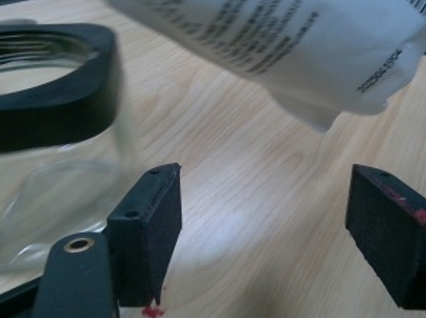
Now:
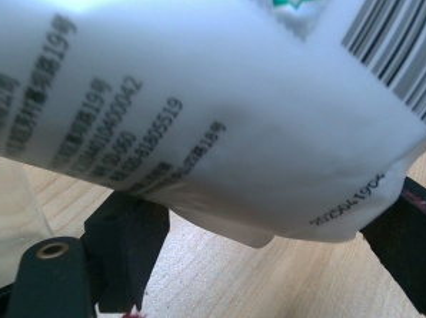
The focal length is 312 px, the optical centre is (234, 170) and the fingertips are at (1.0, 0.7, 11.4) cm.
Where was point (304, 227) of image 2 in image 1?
[354, 95]
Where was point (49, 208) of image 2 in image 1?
[144, 140]
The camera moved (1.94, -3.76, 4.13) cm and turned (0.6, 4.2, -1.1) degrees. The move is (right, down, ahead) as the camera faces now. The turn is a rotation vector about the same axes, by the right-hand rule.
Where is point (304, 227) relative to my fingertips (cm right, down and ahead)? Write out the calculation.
Match in image 1: (354, 95)
Lens distortion: small
Without the rotation = (354, 95) rotated by (-0.6, -4.2, 1.1) degrees = (330, 102)
Shift in y = 102 - 227 = -125 px
Pixels from centre = 102 - 170 = -68 px
Depth = (focal length * move down - pixels from centre * move ahead) / shift = (312 * (-3.76) - (-68) * 4.13) / (-125) = (-1173.12 - (-280.84)) / (-125) = -892.28 / (-125) = 7.1 cm
Right of the camera = (x - centre x) * depth / focal length = (304 - 234) * 7.1 / 312 = 1.6 cm
Down from the camera = (y - centre y) * depth / focal length = (227 - 170) * 7.1 / 312 = 1.3 cm
From the fingertips = (right, down, depth) - fingertips = (1.6, 1.3, 7.1) - (1.0, 0.7, 11.4) = (0.6, 0.6, -4.3) cm
Between the fingers? maybe
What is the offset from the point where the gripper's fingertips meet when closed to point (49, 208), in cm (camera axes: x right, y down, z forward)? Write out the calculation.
Match in image 1: (144, 140)
Lens distortion: small
Without the rotation = (144, 140) rotated by (-0.6, -4.2, 1.1) degrees = (119, 141)
Shift in x = 119 - 49 = 70 px
Pixels from centre = 119 - 234 = -115 px
Depth = (focal length * move right - pixels from centre * move ahead) / shift = (312 * 1.94 - (-115) * 4.13) / 70 = (605.28 - (-474.95)) / 70 = 1080.23 / 70 = 15.4 cm
Right of the camera ~ -9.3 cm
Down from the camera ~ 1.9 cm
From the fingertips = (right, down, depth) - fingertips = (-9.3, 1.9, 15.4) - (1.0, 0.7, 11.4) = (-10.3, 1.2, 4.0) cm
Between the fingers? no
